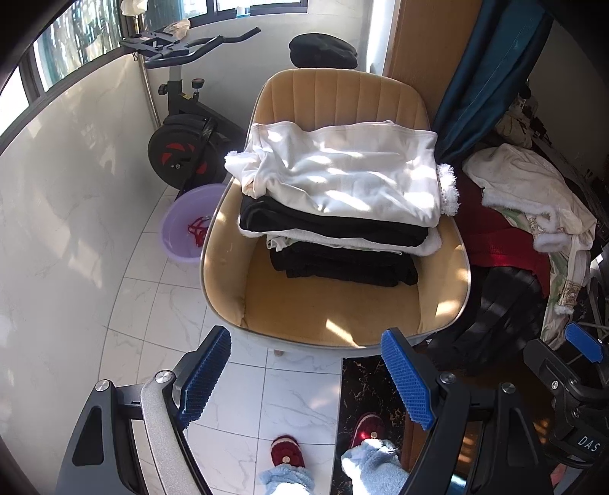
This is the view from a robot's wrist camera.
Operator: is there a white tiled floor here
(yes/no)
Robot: Yes.
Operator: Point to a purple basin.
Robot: (187, 225)
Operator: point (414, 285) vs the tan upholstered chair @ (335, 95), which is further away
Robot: Point (414, 285).
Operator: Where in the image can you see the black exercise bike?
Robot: (182, 140)
